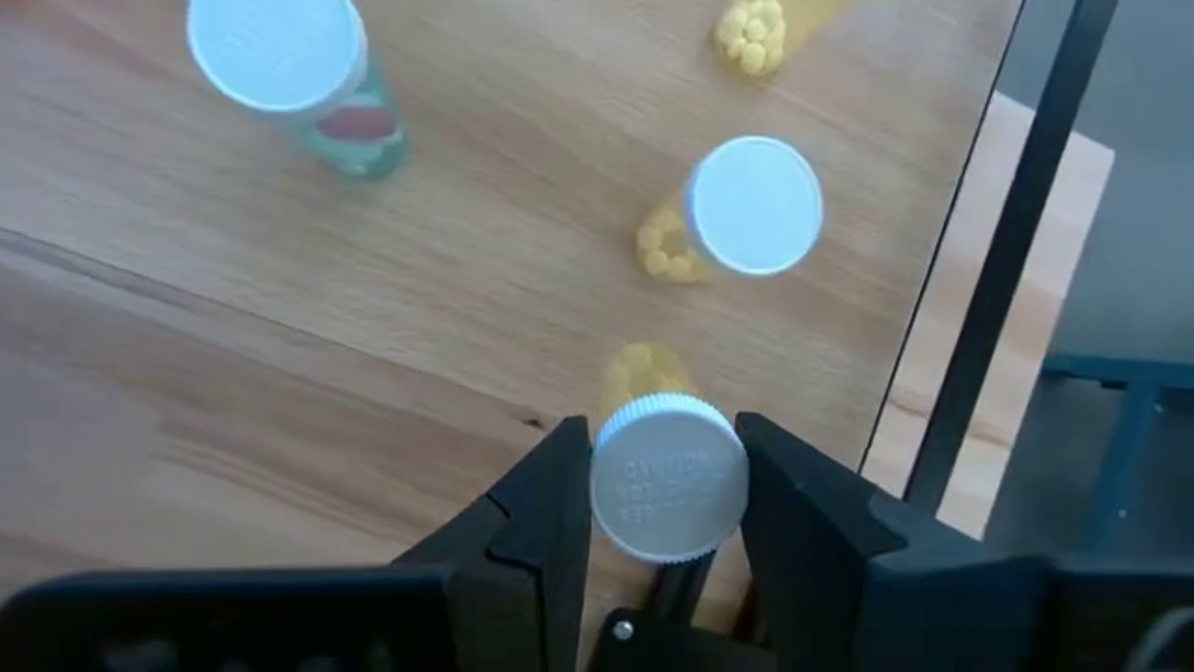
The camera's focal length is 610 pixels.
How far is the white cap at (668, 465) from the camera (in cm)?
9.7
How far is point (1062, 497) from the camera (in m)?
1.299
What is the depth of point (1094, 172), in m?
0.371
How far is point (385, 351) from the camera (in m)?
0.163
